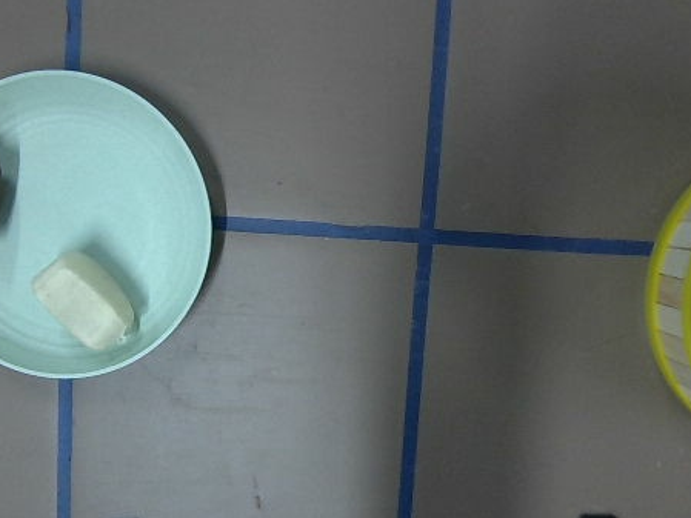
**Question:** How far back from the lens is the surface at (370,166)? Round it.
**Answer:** 48 cm

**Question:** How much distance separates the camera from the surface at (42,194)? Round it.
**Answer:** 47 cm

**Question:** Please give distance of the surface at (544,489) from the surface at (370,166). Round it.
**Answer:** 25 cm

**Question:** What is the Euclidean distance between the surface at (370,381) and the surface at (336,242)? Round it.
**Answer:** 10 cm

